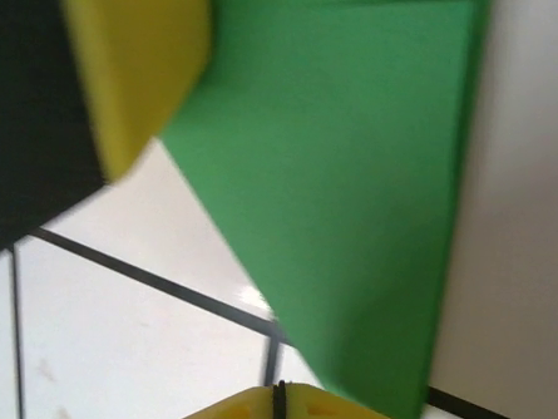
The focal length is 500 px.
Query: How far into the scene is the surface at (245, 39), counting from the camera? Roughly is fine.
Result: roughly 10 cm
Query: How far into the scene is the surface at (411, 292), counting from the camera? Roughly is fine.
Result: roughly 10 cm
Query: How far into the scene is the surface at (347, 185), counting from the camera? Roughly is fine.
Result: roughly 10 cm
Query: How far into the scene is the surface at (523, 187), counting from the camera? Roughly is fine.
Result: roughly 8 cm
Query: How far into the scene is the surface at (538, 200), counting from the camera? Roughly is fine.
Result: roughly 8 cm
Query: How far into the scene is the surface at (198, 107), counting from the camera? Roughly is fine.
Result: roughly 11 cm
